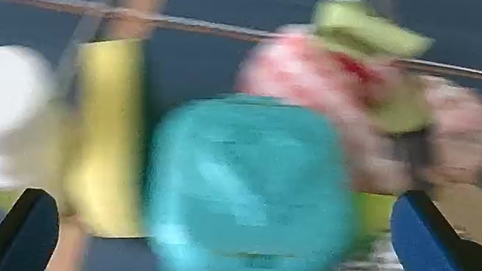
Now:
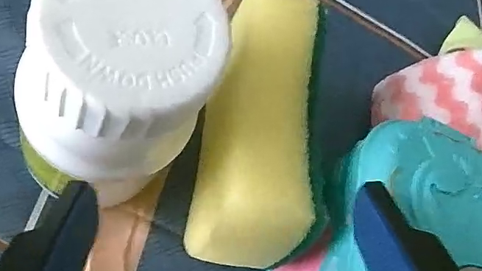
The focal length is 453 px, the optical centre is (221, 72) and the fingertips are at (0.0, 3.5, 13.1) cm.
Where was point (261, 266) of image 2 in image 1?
[136, 229]
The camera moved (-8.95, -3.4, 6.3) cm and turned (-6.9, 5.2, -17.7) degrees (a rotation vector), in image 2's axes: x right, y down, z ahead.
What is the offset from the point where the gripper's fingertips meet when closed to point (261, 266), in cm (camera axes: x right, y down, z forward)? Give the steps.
Same point in image 1: (136, 229)
Lens distortion: significant, but it mostly cancels in the depth
Without the rotation = (136, 229) rotated by (6.9, -5.2, 17.7) degrees = (61, 135)
Parallax in x = 61 - 261 = -200 px
Pixels from centre = 61 - 221 = -160 px
Depth = (focal length * move right - pixels from centre * move ahead) / parallax = (453 * (-8.95) - (-160) * 6.3) / (-200) = (-4054.35 - (-1008)) / (-200) = -3046.35 / (-200) = 15.2 cm
Right of the camera: about 1.4 cm
Down from the camera: about 7.0 cm
Offset = (right, down, depth) - fingertips = (1.4, 7.0, 15.2) - (0.0, 3.5, 13.1) = (1.4, 3.5, 2.1) cm
Would closing now pinch that exact spot? no
